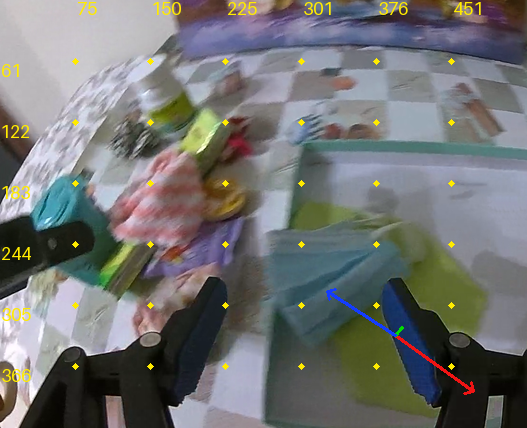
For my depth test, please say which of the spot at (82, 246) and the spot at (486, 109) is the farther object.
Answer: The spot at (486, 109)
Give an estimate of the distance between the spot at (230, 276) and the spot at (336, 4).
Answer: Roughly 39.5 cm
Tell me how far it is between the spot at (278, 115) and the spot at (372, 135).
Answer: Roughly 11.3 cm
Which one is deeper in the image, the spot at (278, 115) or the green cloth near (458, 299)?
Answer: The spot at (278, 115)
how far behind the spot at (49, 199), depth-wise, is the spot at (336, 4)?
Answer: Roughly 10.4 cm
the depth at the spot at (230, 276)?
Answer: Roughly 24.5 cm
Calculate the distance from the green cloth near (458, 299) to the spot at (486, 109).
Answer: Roughly 23.7 cm
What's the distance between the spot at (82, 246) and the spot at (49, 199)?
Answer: Roughly 15.8 cm
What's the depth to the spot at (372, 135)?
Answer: Roughly 28.0 cm
